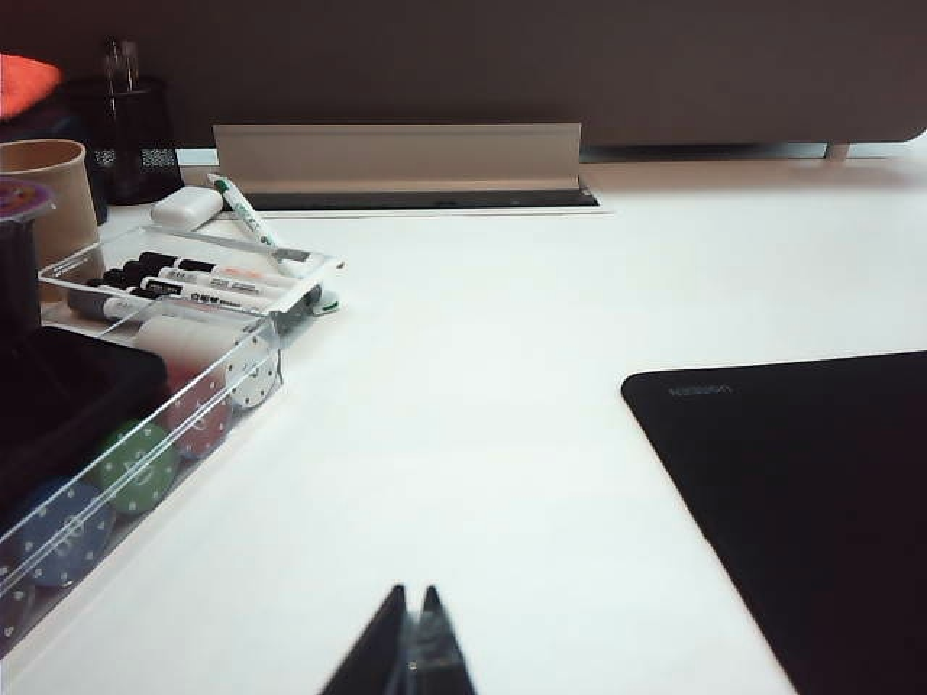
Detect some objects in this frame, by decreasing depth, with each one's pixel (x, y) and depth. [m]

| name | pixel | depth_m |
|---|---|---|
| black mesh pen holder | [131, 132] | 0.596 |
| green white pen | [255, 225] | 0.539 |
| orange cloth | [25, 81] | 0.523 |
| clear plastic tray | [219, 242] | 0.513 |
| brown paper cup | [55, 164] | 0.455 |
| round poker chip | [251, 371] | 0.346 |
| clear plastic tray | [222, 365] | 0.324 |
| round poker chip | [206, 429] | 0.320 |
| black mouse pad | [807, 482] | 0.311 |
| dark cup | [19, 297] | 0.311 |
| round poker chip | [129, 443] | 0.273 |
| round poker chip | [57, 504] | 0.243 |
| round poker chip | [16, 600] | 0.235 |

